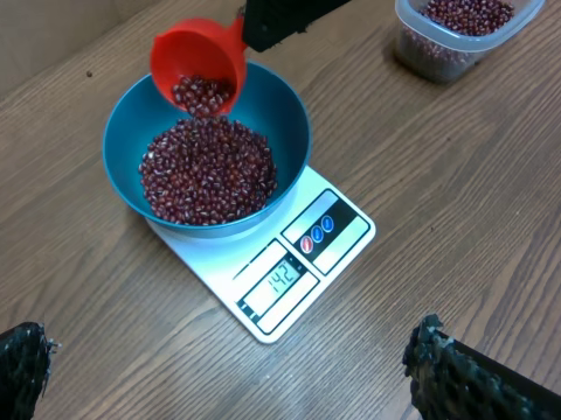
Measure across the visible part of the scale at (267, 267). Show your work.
Real size ≈ 14.9 cm
Opposite edges: (207, 285), (318, 175)
Size in pixels = √((318 − 207)² + (285 − 175)²) = 156 px
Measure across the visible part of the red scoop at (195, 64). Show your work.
Real size ≈ 6.5 cm
Opposite edges: (150, 64), (246, 64)
Size in pixels = 246 − 150 = 96 px
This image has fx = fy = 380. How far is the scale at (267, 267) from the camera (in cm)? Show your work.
Depth = focal length × real size / size in pixels = 380 × 14.9 / 156 = 36.3 cm
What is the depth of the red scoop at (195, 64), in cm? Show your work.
Depth = focal length × real size / size in pixels = 380 × 6.5 / 96 = 25.7 cm
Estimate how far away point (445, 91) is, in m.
0.433
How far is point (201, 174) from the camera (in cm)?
33.7
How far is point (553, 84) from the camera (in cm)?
42.9
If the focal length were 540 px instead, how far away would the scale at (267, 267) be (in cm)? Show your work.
Depth = focal length × real size / size in pixels = 540 × 14.9 / 156 = 51.6 cm
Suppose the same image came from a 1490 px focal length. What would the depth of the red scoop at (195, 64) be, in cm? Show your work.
Depth = focal length × real size / size in pixels = 1490 × 6.5 / 96 = 100.9 cm
